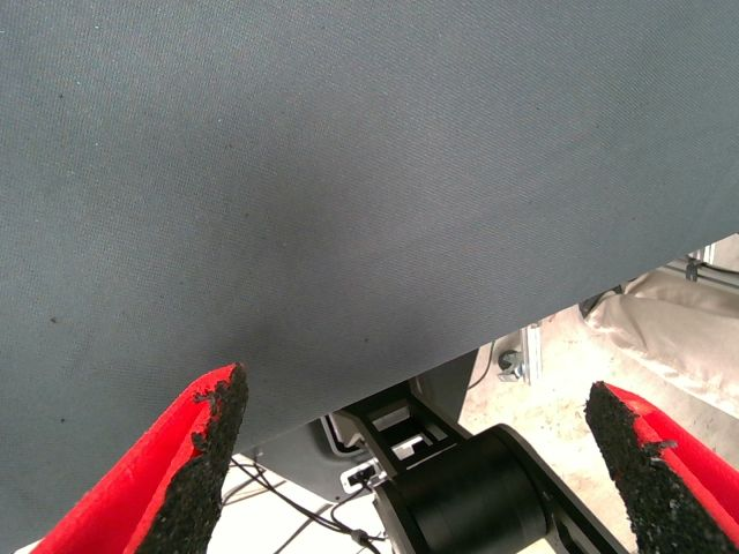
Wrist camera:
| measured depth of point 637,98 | 201 millimetres |
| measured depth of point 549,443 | 1541 millimetres |
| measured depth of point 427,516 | 439 millimetres |
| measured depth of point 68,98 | 131 millimetres |
